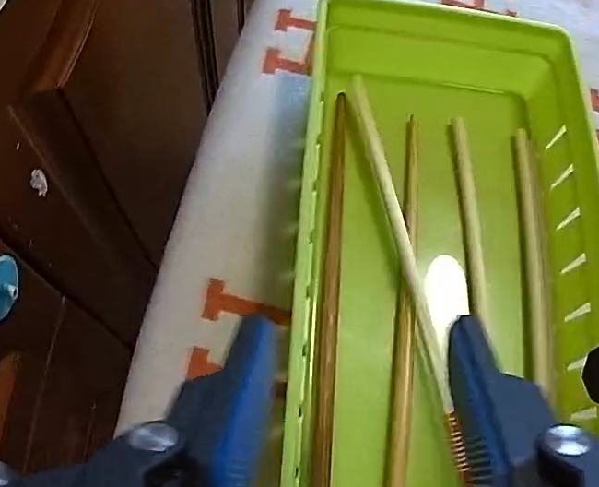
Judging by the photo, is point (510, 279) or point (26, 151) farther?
point (26, 151)

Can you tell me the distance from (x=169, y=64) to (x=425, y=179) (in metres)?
0.35

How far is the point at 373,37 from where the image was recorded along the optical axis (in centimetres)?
24.4

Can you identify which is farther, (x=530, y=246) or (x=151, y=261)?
(x=151, y=261)

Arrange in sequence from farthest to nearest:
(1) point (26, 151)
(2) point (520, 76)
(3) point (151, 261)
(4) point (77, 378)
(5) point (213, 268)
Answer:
(3) point (151, 261) → (4) point (77, 378) → (1) point (26, 151) → (2) point (520, 76) → (5) point (213, 268)

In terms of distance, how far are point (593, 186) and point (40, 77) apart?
0.957 ft

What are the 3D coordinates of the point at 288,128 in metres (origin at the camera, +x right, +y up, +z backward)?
(-0.005, 0.052, -0.254)

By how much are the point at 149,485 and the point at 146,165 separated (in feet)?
1.52

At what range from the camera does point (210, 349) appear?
216 mm

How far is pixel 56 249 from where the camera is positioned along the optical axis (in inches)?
14.07

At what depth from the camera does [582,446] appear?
7.5 centimetres

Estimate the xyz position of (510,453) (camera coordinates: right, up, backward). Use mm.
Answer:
(31, -32, -77)

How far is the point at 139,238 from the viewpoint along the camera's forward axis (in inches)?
20.67

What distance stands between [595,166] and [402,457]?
13.6cm

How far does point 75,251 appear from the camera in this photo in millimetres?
388

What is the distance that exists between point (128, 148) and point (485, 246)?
32.6cm

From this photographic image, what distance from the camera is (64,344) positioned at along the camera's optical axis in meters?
0.39

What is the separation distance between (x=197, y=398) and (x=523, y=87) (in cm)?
23.1

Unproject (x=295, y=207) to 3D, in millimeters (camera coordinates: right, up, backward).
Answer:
(-2, 15, -240)

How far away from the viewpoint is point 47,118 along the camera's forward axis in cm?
31.2

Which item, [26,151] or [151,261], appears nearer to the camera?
[26,151]

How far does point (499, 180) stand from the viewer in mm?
247

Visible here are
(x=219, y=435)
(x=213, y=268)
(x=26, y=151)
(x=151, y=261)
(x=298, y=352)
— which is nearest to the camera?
(x=219, y=435)
